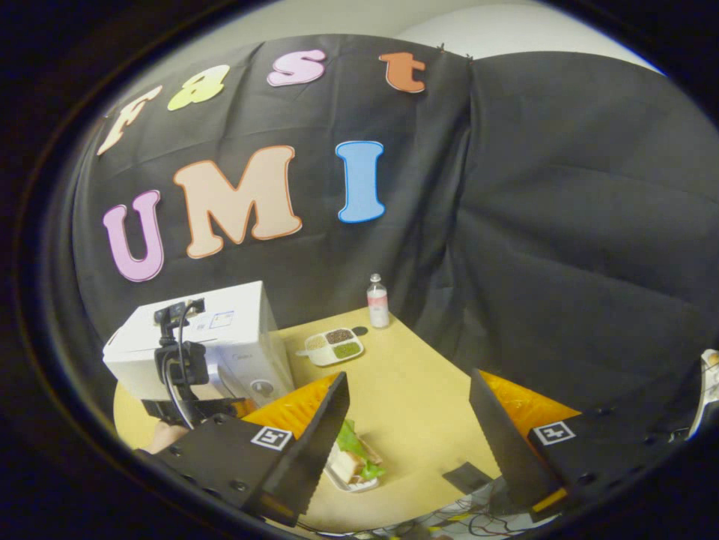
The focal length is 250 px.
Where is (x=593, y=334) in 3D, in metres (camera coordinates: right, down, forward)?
(0.682, 0.221, 0.422)

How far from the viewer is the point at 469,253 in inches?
34.15

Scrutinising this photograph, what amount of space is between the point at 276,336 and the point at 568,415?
625mm

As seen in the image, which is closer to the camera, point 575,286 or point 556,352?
point 575,286

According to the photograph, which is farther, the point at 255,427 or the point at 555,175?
the point at 555,175

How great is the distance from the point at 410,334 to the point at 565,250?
564 mm

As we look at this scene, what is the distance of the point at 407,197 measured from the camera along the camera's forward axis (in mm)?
792

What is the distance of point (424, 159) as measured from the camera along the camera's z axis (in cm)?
74.9

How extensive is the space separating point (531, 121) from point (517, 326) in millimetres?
834

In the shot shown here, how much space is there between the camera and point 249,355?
1.132 ft

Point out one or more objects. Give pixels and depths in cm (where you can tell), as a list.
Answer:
- microwave [215, 330]: 37.1 cm
- sandwich [356, 458]
- round wooden table [414, 391]: 47.7 cm
- small bottle [377, 300]: 71.7 cm

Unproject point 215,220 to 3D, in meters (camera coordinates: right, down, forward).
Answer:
(-0.436, -0.164, 0.600)

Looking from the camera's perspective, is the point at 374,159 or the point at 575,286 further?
the point at 374,159

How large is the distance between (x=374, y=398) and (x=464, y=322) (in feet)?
2.31

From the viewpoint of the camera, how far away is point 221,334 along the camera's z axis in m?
0.36

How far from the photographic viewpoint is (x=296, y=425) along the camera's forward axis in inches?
3.25

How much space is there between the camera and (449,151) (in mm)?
766

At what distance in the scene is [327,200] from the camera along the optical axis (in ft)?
2.34
